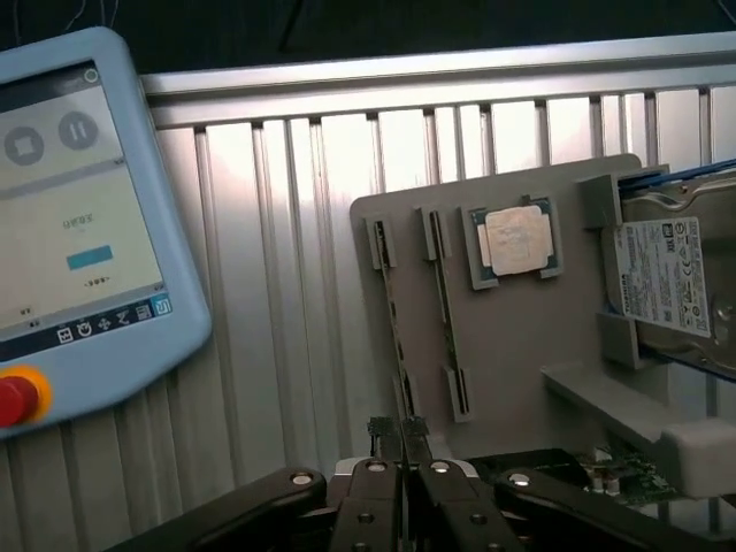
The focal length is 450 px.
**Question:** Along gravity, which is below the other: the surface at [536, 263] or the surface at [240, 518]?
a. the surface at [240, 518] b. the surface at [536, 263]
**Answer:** b.

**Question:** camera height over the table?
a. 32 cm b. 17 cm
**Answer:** a.

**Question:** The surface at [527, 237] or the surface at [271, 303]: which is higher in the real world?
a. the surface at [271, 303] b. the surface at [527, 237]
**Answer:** b.

